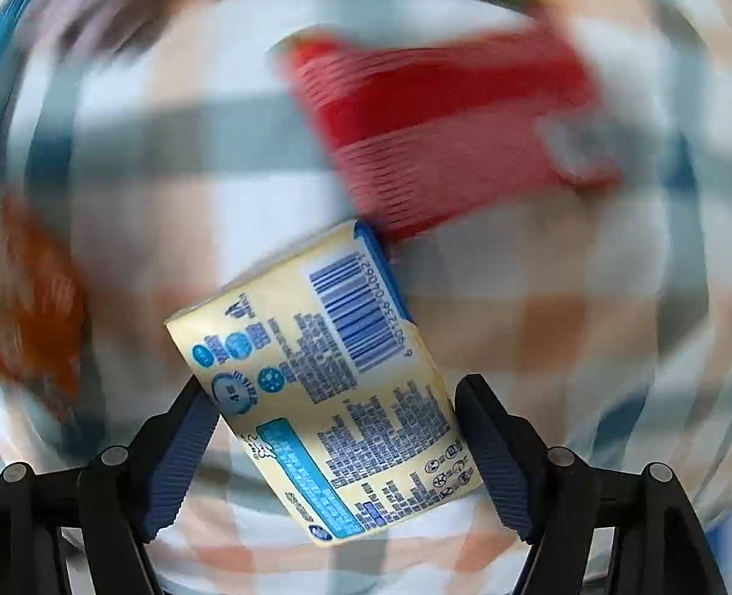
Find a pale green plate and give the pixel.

not in frame

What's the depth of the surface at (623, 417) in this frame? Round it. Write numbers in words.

fifteen centimetres

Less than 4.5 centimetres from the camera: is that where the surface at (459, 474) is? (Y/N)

N

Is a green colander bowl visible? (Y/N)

N

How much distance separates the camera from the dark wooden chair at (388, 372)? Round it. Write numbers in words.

not in view

